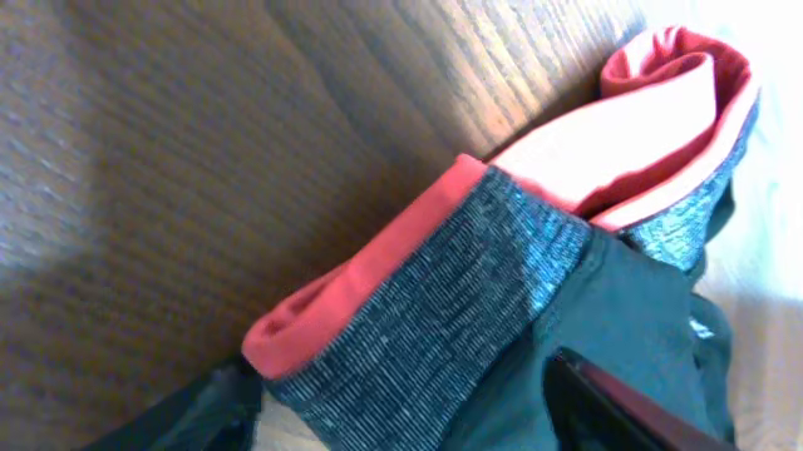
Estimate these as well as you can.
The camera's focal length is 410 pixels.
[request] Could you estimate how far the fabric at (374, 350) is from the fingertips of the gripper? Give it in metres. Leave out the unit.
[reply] 0.013
